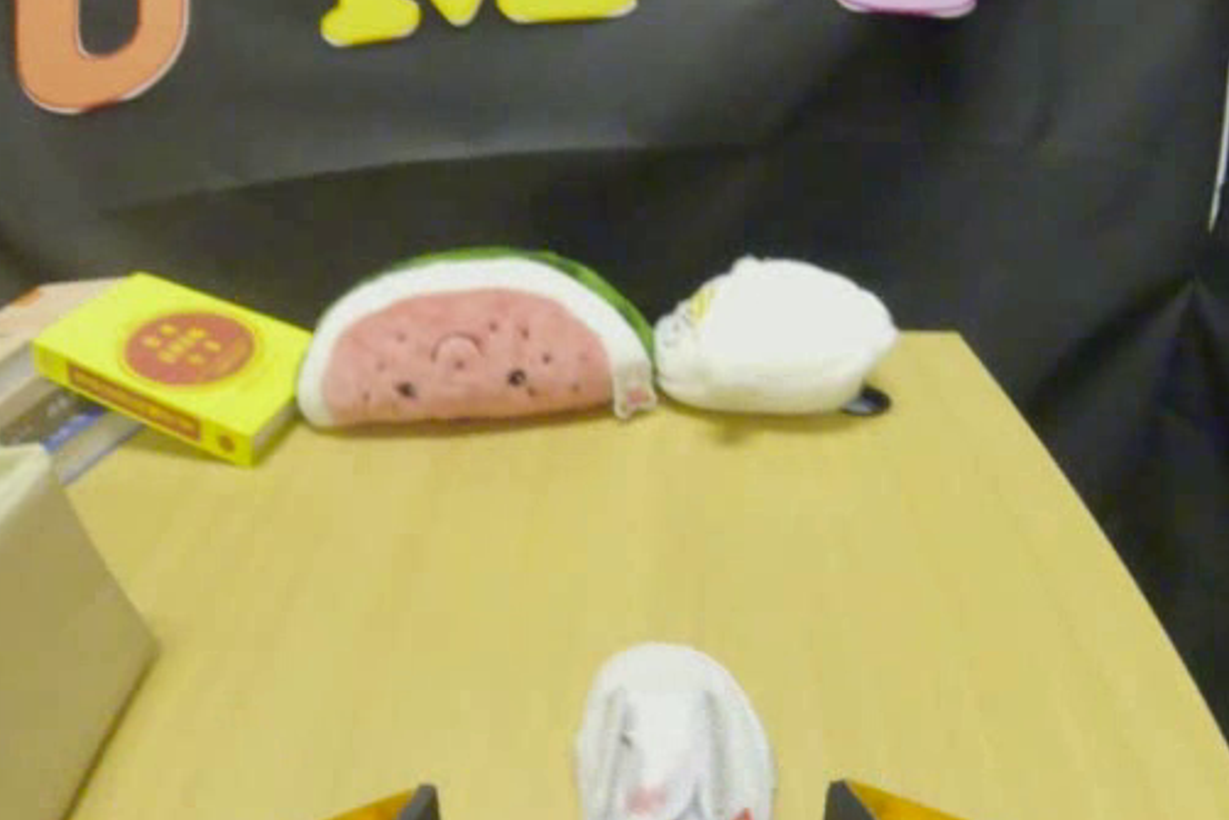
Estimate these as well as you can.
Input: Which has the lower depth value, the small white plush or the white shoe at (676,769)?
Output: the white shoe
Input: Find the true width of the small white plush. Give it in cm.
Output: 19.3 centimeters
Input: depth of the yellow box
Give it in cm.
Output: 61.6 centimeters
